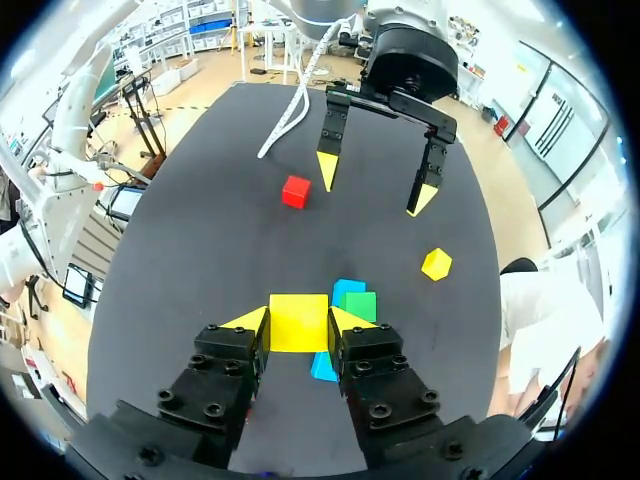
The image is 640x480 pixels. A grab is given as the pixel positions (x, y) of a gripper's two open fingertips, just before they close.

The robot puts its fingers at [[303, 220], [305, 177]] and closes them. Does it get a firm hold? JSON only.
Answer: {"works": true}

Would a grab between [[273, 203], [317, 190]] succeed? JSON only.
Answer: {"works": true}

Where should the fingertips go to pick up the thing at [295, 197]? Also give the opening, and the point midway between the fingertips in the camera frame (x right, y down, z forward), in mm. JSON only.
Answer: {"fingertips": [[278, 190], [314, 201]], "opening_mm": 53, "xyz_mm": [-14, -52, 296]}

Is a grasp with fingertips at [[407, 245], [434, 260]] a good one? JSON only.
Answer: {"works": false, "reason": "finger_hits_object"}

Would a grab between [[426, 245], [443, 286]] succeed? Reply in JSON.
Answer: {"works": true}

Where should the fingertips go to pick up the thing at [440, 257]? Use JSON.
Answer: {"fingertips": [[416, 252], [450, 279]]}

